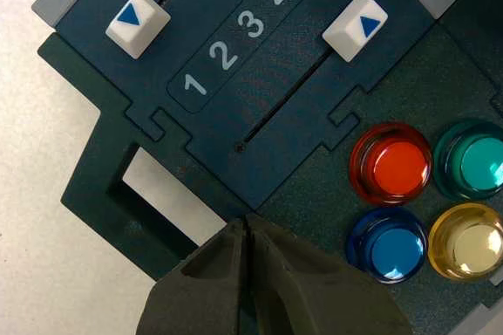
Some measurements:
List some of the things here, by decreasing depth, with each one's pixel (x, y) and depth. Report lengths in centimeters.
- blue button: [389, 244]; 14.8 cm
- red button: [391, 163]; 14.2 cm

